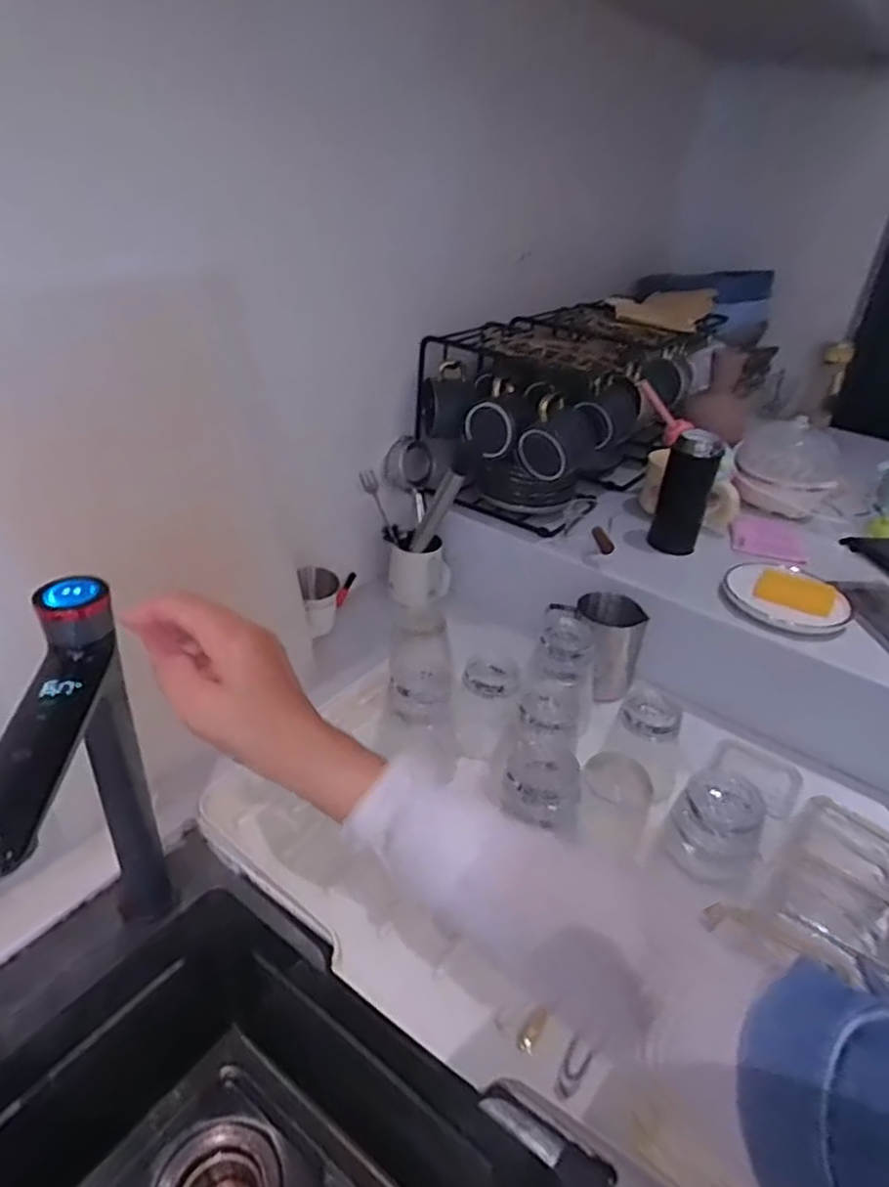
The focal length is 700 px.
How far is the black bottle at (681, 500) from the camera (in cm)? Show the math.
Opposite edges: (703, 430), (665, 554)
Actual size ≈ 17.5 cm
Size in the image = sqrt((703 - 665)^2 + (554 - 430)^2) = 130 px
Depth = focal length * actual size / size in the image = 700 * 17.5 / 130 = 94.2 cm
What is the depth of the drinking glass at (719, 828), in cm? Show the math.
Opposite edges: (732, 775), (697, 882)
Actual size ≈ 9.0 cm
Size in the image = sqrt((732 - 697)^2 + (882 - 775)^2) = 113 px
Depth = focal length * actual size / size in the image = 700 * 9.0 / 113 = 55.8 cm
